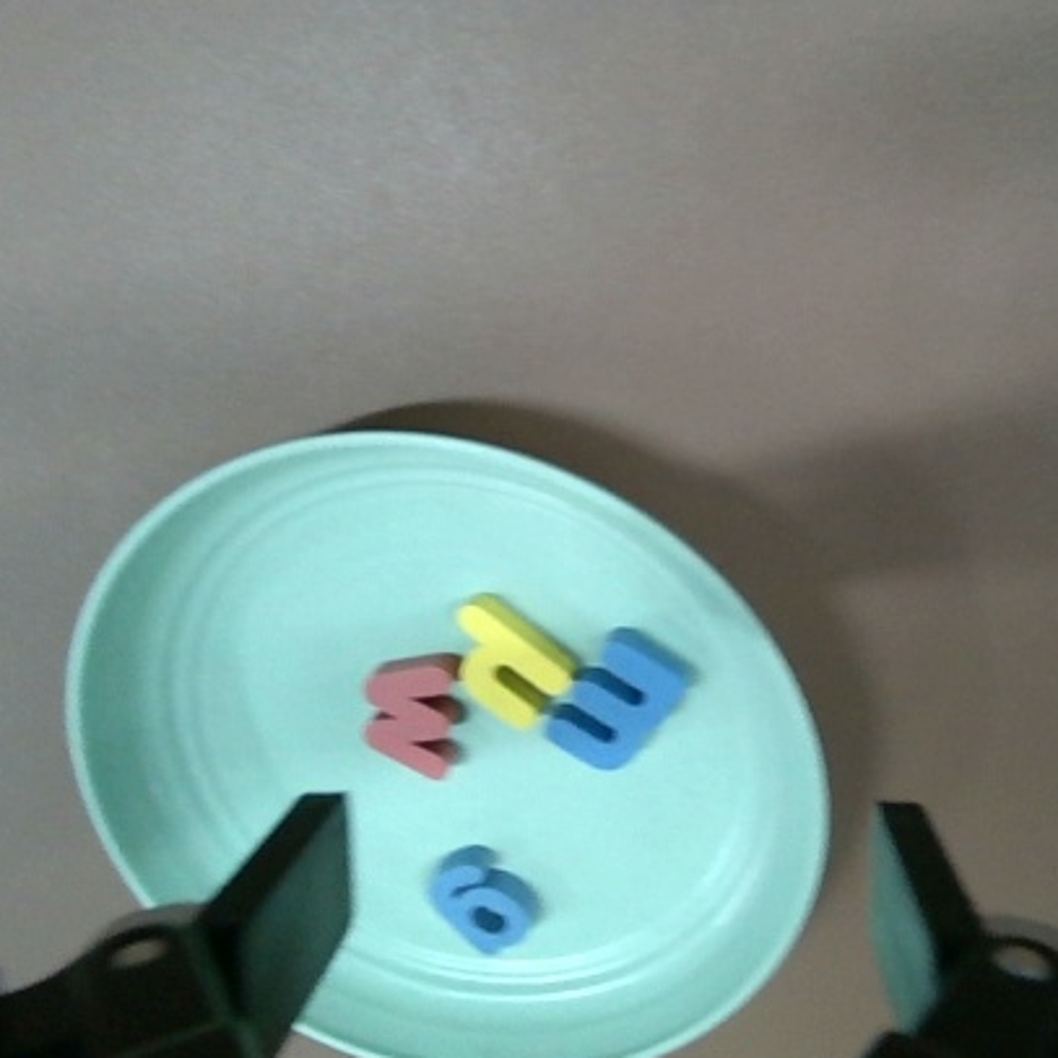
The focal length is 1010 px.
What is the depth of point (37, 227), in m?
0.247
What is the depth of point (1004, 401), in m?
0.233
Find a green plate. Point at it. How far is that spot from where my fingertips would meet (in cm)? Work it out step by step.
Where the fingertips would meet: pixel (612, 862), depth ≈ 16.4 cm
Green plate: pixel (318, 560), depth ≈ 26.4 cm
Forward = object depth - fingertip depth = 26.4 - 16.4 = 10.0 cm
Right of the fingertips ≈ -8.4 cm
Down from the fingertips ≈ -4.2 cm
Distance = √(forward² + right² + down²) = √(10.0² + (-8.4)² + (-4.2)²) = 13.7 cm
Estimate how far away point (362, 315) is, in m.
0.244
